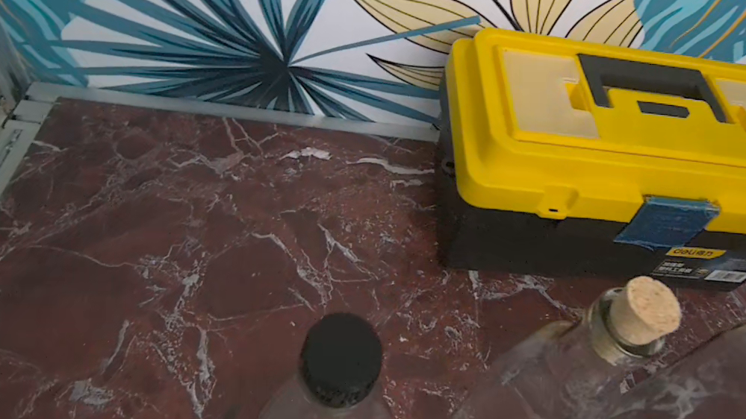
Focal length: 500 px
Question: Camera distance of the bottle at pixel (550, 381)? (in millimetres) Answer in JSON.
Answer: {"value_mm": 248}

Question: how wide the cork stopper at pixel (644, 313) is? (in millimetres) Answer in JSON.
Answer: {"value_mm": 28}

Question: Estimate how far from the lens the cork stopper at pixel (644, 313) is. (in millimetres) Answer in JSON.
Answer: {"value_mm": 199}

Question: If you measured straight from the bottle at pixel (550, 381) to the cork stopper at pixel (644, 313) with a ruler, what would you get? (in millimetres) Answer in JSON.
Answer: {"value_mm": 71}

